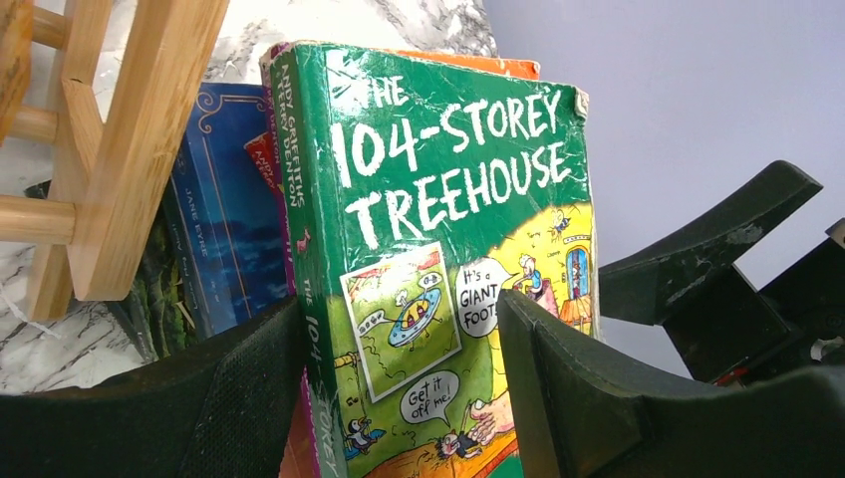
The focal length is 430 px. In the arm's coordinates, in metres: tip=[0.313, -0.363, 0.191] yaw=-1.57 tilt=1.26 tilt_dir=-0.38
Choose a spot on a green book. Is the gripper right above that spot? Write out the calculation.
Green book: at (432, 153)
Going straight down, the gripper lands at: (405, 298)
Offset right in the picture ≈ -0.011 m (as if seen from straight overhead; perspective puts the point's pixel right of the landing spot)
Offset up in the picture ≈ 0.043 m
Picture right, in the arm's axes = (cos(yaw), sin(yaw)) = (cos(-1.57), sin(-1.57)) = (0.001, -1.000)
Picture up, in the arm's axes = (-sin(yaw), cos(yaw)) = (1.000, 0.001)
Move = offset right × picture right + offset up × picture up = -0.011 × (0.001, -1.000) + 0.043 × (1.000, 0.001) = (0.043, 0.011) m
Goal = tip + move = (0.313, -0.363) + (0.043, 0.011) = (0.356, -0.352) m
Distance to move = √(0.043² + 0.011²) = 0.044 m
Lined up (within 0.02 m)? 0.044 ≥ 0.02, so no
